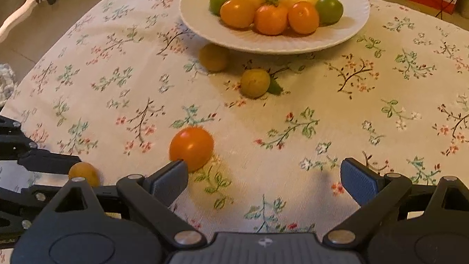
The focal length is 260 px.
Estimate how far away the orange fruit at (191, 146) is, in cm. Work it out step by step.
Actual size ≈ 3.1 cm
Edges: (174, 136), (210, 159)
Size in the image = sqrt((210 - 174)^2 + (159 - 136)^2) = 43 px
Distance from the camera = focal length * actual size / size in the image = 260 * 3.1 / 43 = 18.7 cm
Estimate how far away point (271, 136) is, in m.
0.206
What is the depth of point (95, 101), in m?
0.234
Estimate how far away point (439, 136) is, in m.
0.191
